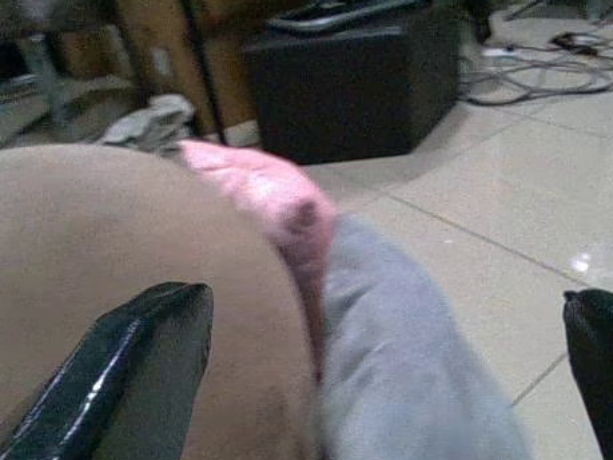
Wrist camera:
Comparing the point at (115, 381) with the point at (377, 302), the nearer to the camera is the point at (115, 381).
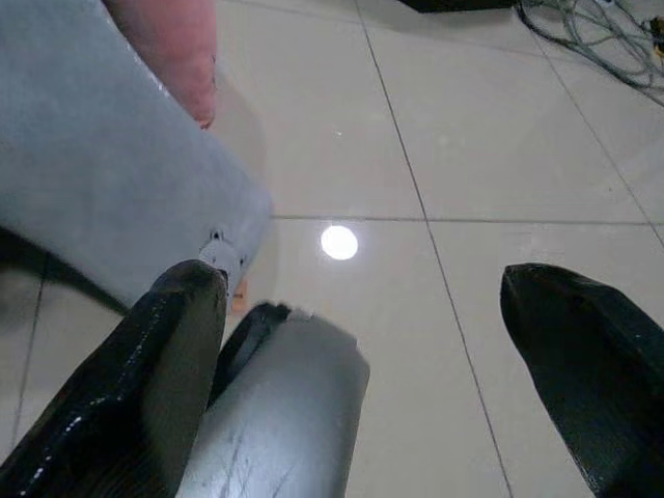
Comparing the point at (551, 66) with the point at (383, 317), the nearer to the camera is the point at (383, 317).
